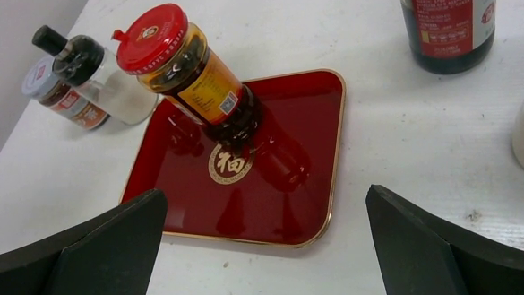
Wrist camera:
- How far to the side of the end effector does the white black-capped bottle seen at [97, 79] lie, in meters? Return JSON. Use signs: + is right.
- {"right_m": -0.197}
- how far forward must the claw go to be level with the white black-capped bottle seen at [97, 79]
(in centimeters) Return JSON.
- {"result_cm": 23.4}
